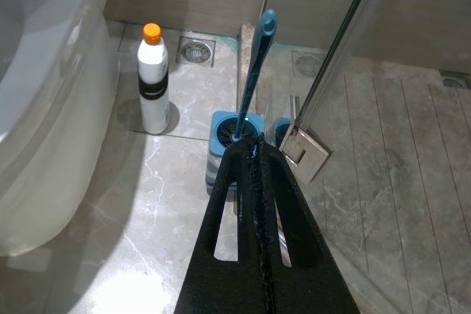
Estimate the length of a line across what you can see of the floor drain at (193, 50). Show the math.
Actual size ≈ 9.6 cm
Edges: (178, 49), (212, 53)
Size in pixels = √((212 - 178)² + (53 - 49)²) = 34 px
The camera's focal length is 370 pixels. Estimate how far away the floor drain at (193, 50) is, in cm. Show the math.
Depth = focal length · actual size / size in pixels = 370 · 9.6 / 34 = 104.5 cm
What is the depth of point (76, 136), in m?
0.73
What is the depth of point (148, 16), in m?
1.02
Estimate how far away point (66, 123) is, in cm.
66.8
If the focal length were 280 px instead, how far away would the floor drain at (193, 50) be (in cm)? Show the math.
Depth = focal length · actual size / size in pixels = 280 · 9.6 / 34 = 79.1 cm
